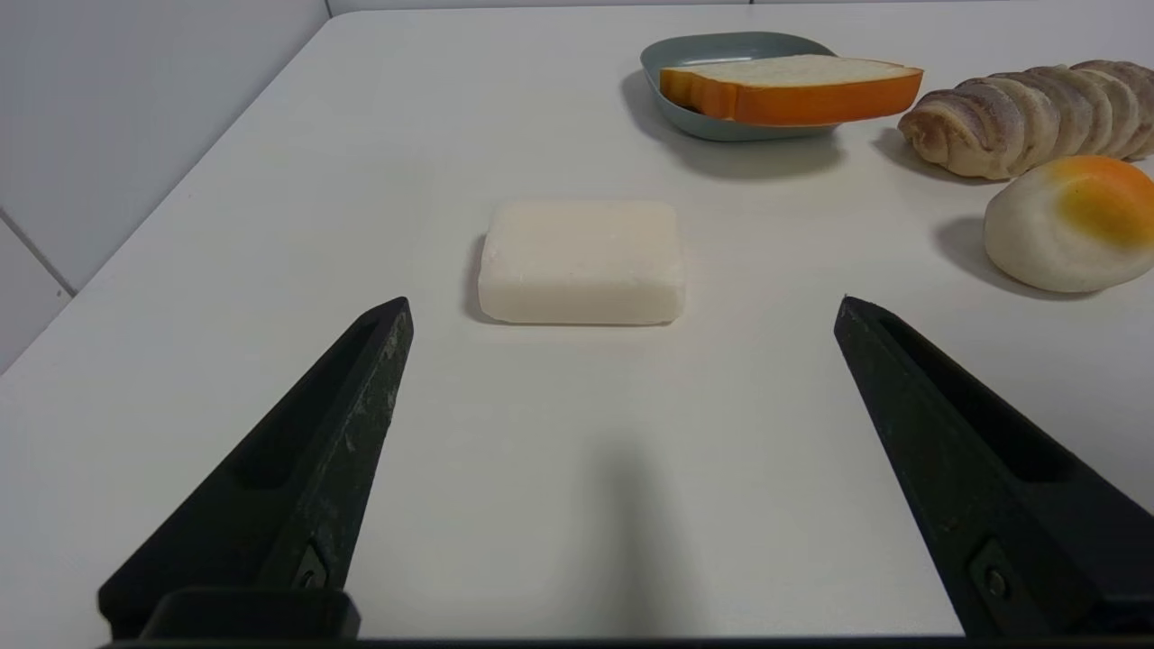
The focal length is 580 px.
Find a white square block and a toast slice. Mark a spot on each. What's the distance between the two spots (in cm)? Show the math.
White square block: at (582, 262), depth: about 23.8 cm
Toast slice: at (793, 82), depth: about 28.2 cm
Difference across the image: about 14.0 cm
Depth difference = 28.2 - 23.8 = 4.4 cm
Straight-line distance = sqrt(difference across the image^2 + depth difference^2) = sqrt(14.0^2 + 4.4^2) = 14.7 cm
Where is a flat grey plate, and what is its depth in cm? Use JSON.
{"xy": [720, 45], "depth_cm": 42.1}
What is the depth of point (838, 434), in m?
0.21
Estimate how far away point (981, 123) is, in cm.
30.2
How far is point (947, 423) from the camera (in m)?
0.09
